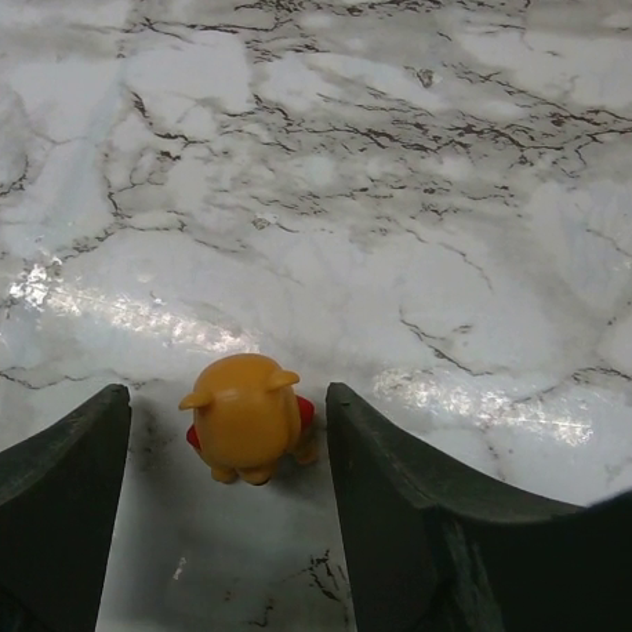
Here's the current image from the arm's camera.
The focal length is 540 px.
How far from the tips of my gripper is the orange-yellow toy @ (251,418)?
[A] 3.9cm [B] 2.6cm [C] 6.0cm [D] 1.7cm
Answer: [A] 3.9cm
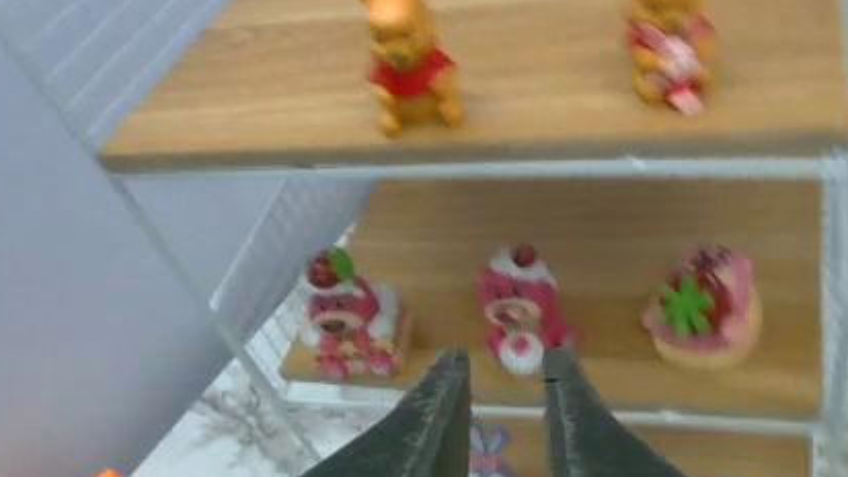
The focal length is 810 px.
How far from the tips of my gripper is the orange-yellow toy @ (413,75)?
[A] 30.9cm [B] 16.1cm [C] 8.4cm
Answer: [B] 16.1cm
